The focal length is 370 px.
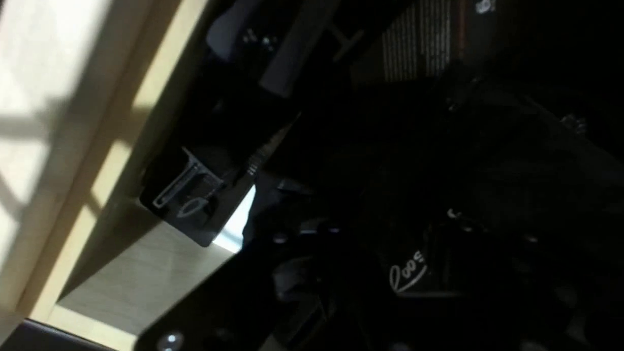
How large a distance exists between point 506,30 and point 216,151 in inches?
5.49

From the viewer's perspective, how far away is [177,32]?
108mm

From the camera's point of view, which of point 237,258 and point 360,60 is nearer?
point 237,258

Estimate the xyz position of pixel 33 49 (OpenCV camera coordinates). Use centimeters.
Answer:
(-6.2, -2.8, 8.3)

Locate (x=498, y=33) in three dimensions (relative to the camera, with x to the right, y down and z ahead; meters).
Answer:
(0.077, -0.059, 0.154)

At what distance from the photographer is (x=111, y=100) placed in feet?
0.37

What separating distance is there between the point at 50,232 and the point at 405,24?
15.9 cm

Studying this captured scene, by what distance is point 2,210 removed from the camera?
0.328 feet

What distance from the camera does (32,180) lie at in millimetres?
97

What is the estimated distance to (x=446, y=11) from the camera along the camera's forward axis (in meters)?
0.15

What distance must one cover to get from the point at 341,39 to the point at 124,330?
0.15 metres

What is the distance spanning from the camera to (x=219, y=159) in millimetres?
187

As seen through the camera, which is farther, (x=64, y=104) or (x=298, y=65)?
(x=298, y=65)

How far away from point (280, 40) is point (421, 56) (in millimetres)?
76

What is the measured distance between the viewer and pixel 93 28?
83mm

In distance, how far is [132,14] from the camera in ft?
0.31

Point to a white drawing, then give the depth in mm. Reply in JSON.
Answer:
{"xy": [192, 189], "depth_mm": 198}

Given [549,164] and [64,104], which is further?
[549,164]
